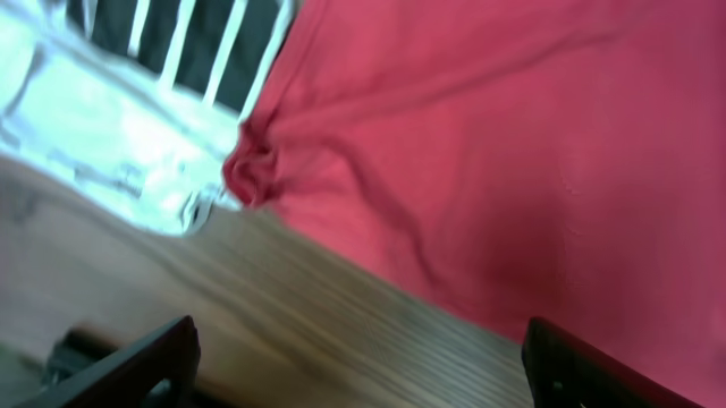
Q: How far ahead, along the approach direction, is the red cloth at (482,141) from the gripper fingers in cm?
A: The red cloth: 19.0 centimeters.
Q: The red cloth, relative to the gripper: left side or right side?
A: Looks like right.
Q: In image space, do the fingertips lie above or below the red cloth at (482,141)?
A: In the photo, the fingertips are below the red cloth at (482,141).
